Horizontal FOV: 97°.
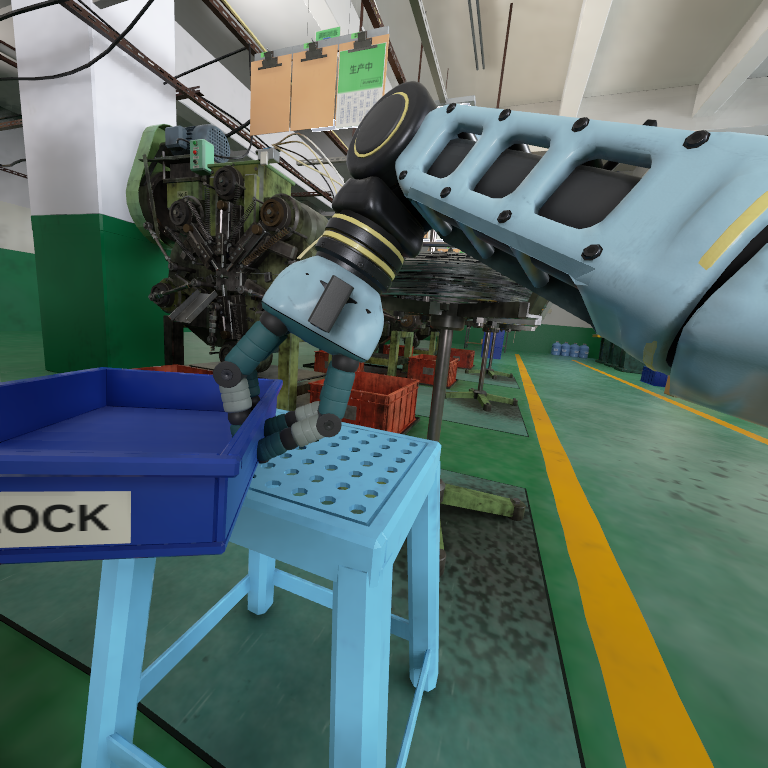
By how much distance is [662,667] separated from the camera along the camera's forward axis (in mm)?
649

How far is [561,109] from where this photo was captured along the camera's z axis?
18.705 feet

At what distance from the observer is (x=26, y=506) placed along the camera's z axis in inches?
4.94

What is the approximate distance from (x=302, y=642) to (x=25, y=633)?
48.8cm

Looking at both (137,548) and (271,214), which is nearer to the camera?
(137,548)

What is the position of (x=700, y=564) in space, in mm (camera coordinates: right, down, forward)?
(916, 522, 973)

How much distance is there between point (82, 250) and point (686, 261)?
3.103 m

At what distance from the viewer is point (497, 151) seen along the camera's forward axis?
6.14 inches

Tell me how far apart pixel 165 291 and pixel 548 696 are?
2334 millimetres

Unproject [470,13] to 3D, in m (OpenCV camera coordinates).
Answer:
(1.181, -5.057, 4.591)

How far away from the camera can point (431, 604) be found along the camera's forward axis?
51.1 centimetres

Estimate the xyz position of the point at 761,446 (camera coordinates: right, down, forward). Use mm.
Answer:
(2598, 430, 2314)

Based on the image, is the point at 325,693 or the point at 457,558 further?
the point at 457,558

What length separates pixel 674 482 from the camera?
1.552 metres

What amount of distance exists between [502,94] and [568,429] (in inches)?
272.60

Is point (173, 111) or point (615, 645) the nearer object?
point (615, 645)

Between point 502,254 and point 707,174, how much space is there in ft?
0.329

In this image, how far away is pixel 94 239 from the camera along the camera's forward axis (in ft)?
7.136

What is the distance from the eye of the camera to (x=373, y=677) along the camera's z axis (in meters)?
0.269

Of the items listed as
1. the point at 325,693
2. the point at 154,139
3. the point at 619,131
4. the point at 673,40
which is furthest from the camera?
the point at 673,40

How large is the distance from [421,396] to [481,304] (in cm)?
207.2

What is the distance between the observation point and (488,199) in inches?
5.68

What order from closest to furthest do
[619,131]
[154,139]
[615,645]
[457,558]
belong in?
[619,131] < [615,645] < [457,558] < [154,139]
